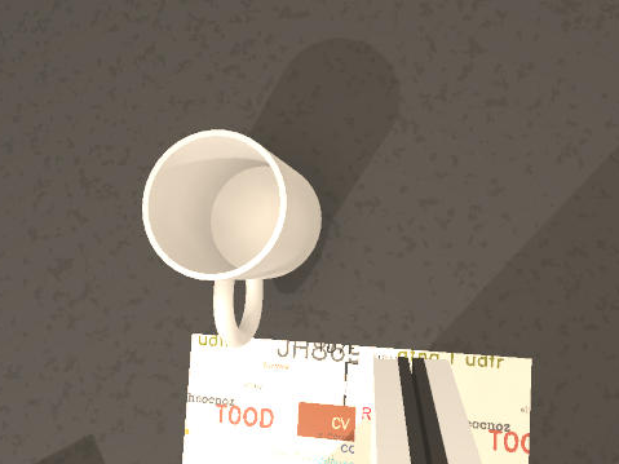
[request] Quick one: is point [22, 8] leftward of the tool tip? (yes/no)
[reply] yes
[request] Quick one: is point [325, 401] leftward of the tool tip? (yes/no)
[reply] yes
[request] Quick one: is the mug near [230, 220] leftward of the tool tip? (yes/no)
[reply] yes
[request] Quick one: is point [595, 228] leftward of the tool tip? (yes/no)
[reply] no
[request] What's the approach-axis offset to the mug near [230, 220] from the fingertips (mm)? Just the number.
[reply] 230
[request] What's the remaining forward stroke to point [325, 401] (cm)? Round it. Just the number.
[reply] 19
